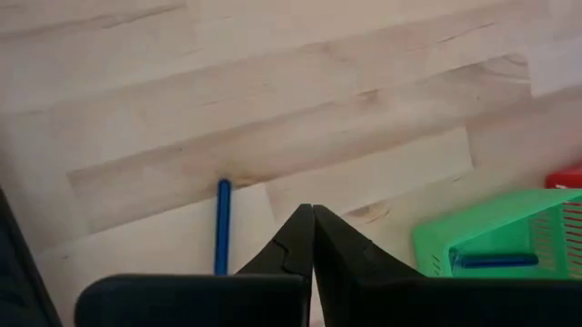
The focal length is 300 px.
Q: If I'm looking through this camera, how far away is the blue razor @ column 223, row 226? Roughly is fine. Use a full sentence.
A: Measured from the camera, the blue razor @ column 223, row 226 is 21 centimeters away.
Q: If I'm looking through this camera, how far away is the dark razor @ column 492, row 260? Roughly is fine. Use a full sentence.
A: Measured from the camera, the dark razor @ column 492, row 260 is 28 centimeters away.
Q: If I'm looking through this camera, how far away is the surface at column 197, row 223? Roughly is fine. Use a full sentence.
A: Measured from the camera, the surface at column 197, row 223 is 22 centimeters away.
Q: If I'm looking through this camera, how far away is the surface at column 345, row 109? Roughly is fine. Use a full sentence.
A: Measured from the camera, the surface at column 345, row 109 is 24 centimeters away.
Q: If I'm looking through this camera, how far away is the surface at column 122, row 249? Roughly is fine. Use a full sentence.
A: Measured from the camera, the surface at column 122, row 249 is 21 centimeters away.
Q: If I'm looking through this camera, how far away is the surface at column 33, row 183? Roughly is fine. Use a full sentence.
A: Measured from the camera, the surface at column 33, row 183 is 19 centimeters away.
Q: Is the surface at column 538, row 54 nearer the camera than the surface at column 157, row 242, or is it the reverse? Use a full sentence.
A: Comparing the surface at column 538, row 54 with the surface at column 157, row 242, the nearer to the camera is the surface at column 157, row 242.
